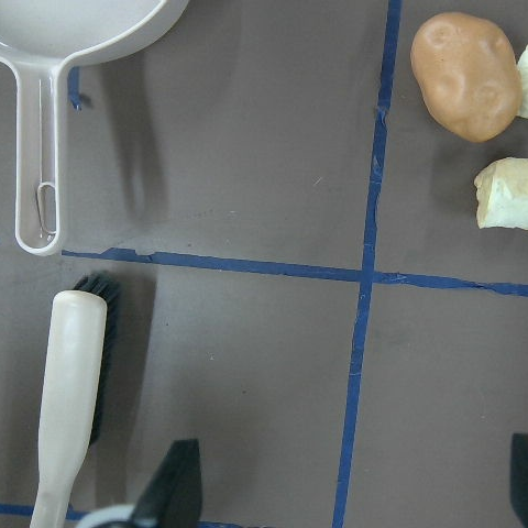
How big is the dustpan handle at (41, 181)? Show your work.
Physical span ≈ 12.8 cm
Edge pixels: (41, 67), (41, 254)
Apparent span = 254 − 67 = 187 px
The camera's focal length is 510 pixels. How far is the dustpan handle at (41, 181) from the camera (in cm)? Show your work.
Depth = focal length × physical span ÷ apparent span = 510 × 12.8 ÷ 187 = 34.9 cm
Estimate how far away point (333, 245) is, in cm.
41.7
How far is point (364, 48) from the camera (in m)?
0.393
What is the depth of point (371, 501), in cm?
45.3
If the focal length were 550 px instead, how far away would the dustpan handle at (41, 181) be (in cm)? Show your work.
Depth = focal length × physical span ÷ apparent span = 550 × 12.8 ÷ 187 = 37.6 cm
